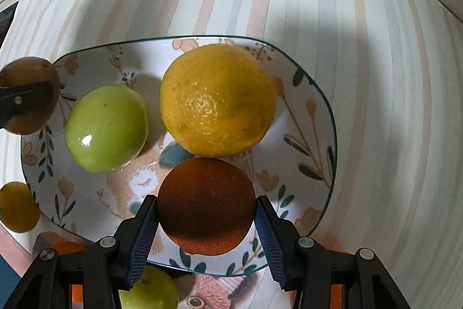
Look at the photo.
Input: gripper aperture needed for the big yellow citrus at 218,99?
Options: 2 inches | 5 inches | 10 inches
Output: 2 inches
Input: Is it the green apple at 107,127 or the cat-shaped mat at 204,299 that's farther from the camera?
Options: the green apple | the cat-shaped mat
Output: the cat-shaped mat
